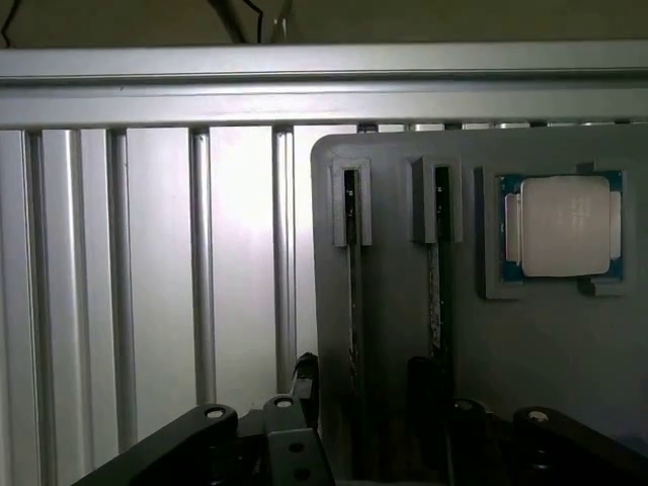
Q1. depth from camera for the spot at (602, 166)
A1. 6.6 inches

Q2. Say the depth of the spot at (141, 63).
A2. 7.2 inches

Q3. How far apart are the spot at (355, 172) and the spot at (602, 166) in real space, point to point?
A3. 4.2 inches

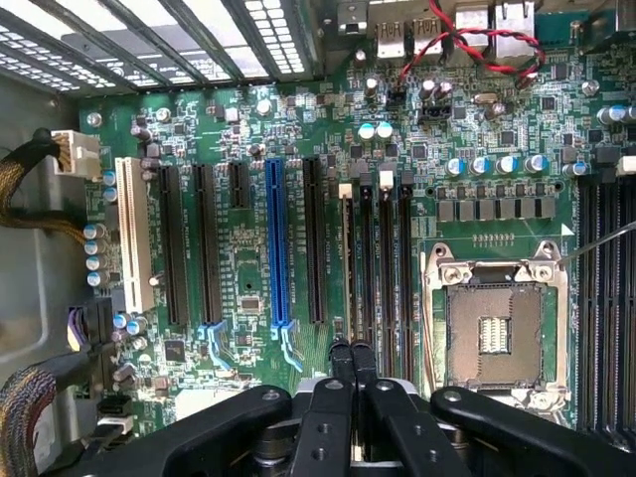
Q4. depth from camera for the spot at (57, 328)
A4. 8.4 inches

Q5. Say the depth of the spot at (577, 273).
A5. 8.1 inches

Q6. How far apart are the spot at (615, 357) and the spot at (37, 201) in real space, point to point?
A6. 12.5 inches

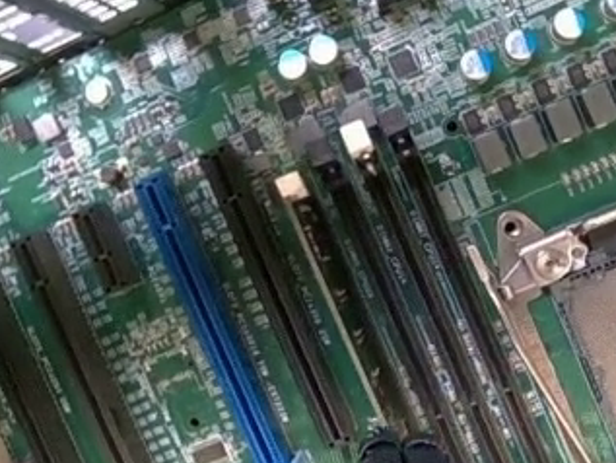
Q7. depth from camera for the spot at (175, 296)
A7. 8.9 inches

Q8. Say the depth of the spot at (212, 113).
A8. 8.7 inches

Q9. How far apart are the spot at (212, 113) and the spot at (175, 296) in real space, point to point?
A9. 2.1 inches

